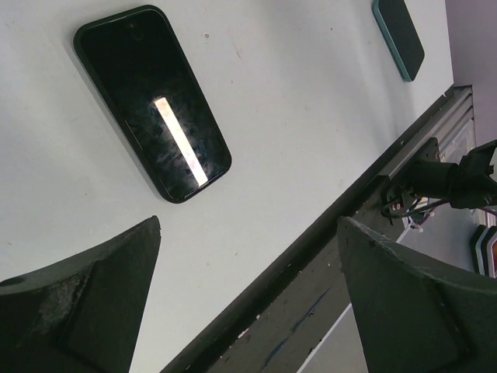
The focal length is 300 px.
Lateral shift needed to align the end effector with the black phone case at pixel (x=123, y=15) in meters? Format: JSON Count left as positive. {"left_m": 0.092}
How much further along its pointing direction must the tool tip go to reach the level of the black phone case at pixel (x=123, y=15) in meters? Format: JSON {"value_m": 0.159}
